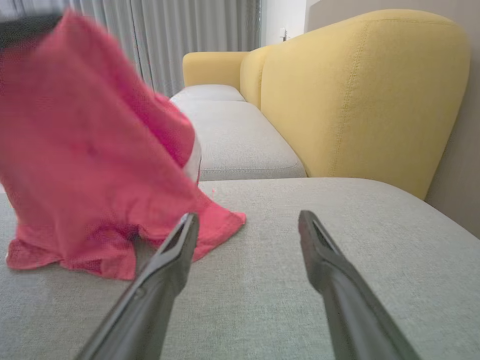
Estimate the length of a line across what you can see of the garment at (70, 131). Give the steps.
Actual size ≈ 19.0 cm
Edge pixels: (24, 42), (135, 257)
Apparent size = √((135 − 24)² + (257 − 42)²) = 242 px
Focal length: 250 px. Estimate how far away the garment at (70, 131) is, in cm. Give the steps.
Distance = focal length × actual size ÷ apparent size = 250 × 19.0 ÷ 242 = 19.6 cm
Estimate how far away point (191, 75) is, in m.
2.604
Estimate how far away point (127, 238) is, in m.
0.264
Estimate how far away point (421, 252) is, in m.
0.284
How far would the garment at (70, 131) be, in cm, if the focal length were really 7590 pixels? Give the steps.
Distance = focal length × actual size ÷ apparent size = 7590 × 19.0 ÷ 242 = 595.9 cm
